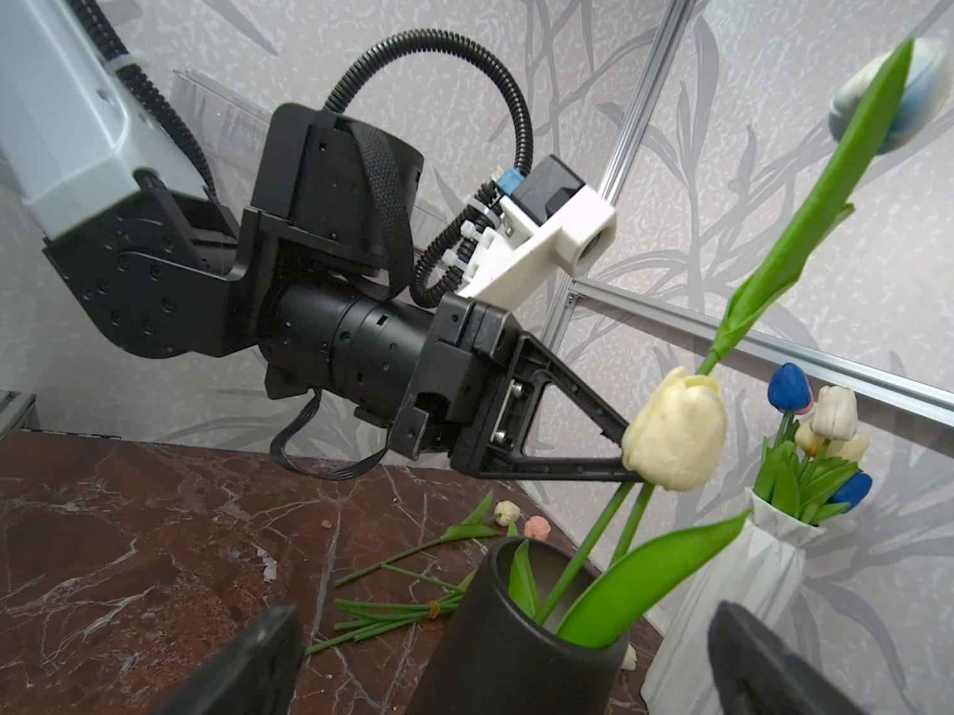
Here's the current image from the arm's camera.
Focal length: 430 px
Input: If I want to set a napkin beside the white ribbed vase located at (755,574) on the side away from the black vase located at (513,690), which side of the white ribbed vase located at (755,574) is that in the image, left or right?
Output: right
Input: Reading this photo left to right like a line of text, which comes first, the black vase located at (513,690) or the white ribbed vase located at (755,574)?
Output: the black vase
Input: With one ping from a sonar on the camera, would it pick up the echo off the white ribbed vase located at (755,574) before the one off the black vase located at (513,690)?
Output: no
